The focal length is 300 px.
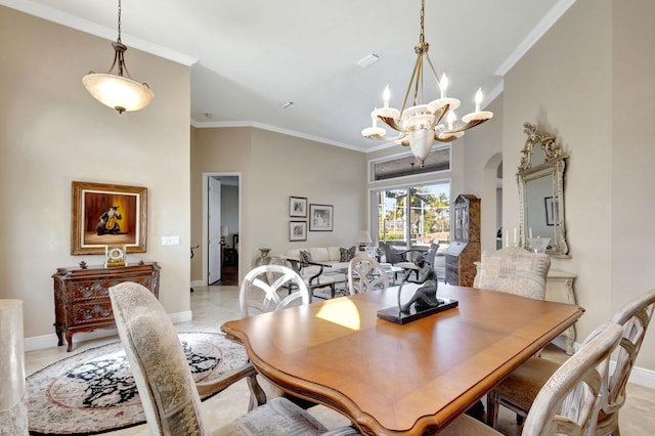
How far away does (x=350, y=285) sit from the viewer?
101 inches

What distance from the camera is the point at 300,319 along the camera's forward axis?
1.55 meters

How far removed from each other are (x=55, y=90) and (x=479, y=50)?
4708mm

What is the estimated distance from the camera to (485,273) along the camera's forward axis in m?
2.45

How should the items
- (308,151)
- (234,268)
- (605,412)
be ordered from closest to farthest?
1. (605,412)
2. (308,151)
3. (234,268)

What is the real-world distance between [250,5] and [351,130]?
389 centimetres

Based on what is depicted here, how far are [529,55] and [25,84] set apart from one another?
17.6 ft

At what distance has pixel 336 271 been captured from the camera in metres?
5.57

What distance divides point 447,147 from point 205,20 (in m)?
5.15

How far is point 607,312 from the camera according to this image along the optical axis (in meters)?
2.44

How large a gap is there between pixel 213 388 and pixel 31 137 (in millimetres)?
3389

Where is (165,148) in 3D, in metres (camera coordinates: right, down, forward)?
(-2.02, -0.86, 3.71)

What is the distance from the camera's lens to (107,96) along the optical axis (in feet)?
8.23

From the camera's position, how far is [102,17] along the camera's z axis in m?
3.13

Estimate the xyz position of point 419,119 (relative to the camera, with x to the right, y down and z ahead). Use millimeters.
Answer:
(667, -719, 2174)

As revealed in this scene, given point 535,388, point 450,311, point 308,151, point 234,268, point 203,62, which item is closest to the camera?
point 535,388

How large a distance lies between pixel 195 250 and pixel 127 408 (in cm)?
431

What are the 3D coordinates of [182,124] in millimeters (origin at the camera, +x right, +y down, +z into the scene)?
(-1861, -1203, 3834)

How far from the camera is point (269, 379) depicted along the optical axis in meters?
1.03

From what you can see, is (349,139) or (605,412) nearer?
(605,412)

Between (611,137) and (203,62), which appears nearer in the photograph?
(611,137)

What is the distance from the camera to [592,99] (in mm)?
2600

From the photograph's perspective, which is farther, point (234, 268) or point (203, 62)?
point (234, 268)
